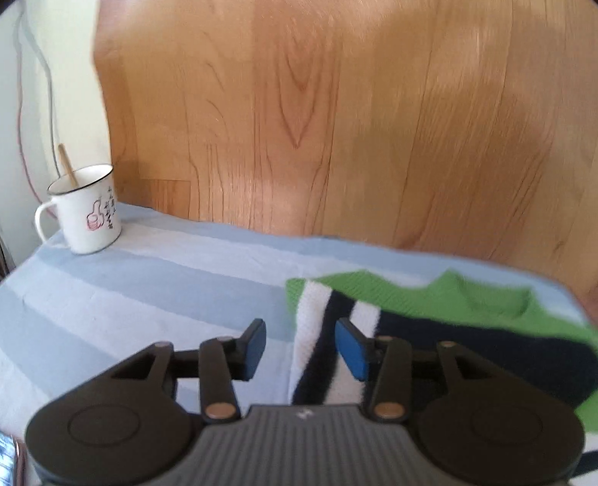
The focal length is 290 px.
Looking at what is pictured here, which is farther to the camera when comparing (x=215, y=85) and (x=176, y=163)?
(x=176, y=163)

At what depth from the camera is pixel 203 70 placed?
0.265 meters

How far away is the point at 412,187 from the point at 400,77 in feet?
0.386

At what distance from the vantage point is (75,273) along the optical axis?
0.787 feet

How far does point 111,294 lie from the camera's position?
0.744ft

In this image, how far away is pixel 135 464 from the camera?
3.5 cm

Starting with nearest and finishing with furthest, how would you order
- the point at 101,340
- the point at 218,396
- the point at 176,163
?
the point at 218,396
the point at 101,340
the point at 176,163

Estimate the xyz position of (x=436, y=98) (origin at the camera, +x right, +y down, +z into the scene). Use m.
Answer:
(0.137, -0.147, 0.238)

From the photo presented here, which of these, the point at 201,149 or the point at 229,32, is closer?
the point at 229,32

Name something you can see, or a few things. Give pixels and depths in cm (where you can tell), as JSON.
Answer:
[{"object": "small green sweater", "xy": [485, 302]}, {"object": "wooden headboard", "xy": [336, 130], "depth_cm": 27.6}, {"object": "striped bedsheet", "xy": [152, 287], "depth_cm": 24.2}, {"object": "white enamel mug", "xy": [87, 211], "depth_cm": 24.5}]

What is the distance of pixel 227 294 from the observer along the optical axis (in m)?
0.241

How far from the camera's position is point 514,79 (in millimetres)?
201

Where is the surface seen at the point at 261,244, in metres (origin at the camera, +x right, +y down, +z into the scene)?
(-0.041, 0.001, 0.310)

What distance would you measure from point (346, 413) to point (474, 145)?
29.7 cm

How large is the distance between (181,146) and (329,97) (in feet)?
0.598

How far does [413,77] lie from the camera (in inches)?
9.18

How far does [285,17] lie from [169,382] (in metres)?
0.313

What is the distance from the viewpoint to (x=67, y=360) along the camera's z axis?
15.5cm
